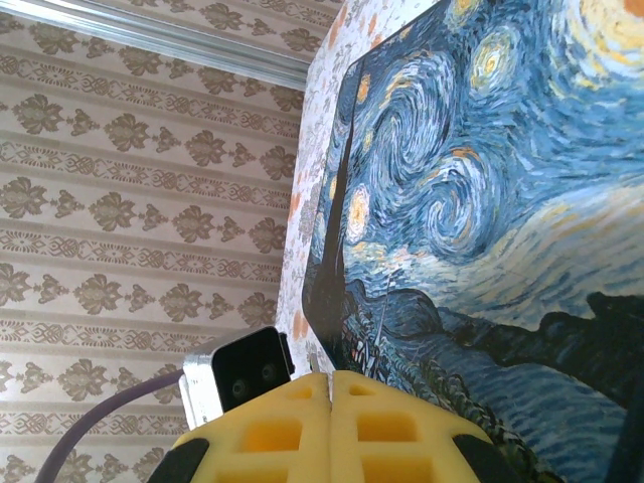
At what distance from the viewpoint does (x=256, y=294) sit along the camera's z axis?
733 millimetres

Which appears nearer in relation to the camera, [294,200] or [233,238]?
[294,200]

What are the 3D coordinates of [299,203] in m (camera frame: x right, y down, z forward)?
(-0.039, -0.057, 0.603)

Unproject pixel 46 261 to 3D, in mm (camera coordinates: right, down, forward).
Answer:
(-457, 33, 638)

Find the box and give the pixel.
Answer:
(484, 201)

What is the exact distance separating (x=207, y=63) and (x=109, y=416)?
2.107 feet

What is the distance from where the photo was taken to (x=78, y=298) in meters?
0.648

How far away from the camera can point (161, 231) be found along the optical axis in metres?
0.693

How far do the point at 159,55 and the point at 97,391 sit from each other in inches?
23.49

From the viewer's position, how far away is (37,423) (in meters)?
0.619

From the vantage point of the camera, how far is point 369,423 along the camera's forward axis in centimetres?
7.1

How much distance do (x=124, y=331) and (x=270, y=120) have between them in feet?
1.527

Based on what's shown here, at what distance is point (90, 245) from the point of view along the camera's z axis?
658 mm

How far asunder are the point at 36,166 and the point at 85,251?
158 mm

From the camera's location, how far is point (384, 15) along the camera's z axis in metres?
0.369

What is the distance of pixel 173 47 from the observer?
702 mm
